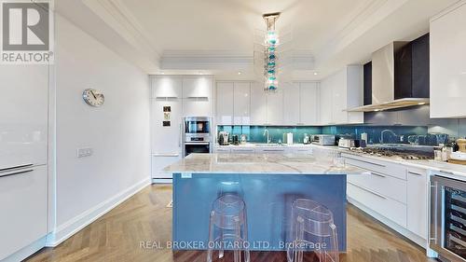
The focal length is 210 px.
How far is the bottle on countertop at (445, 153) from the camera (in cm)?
228.1
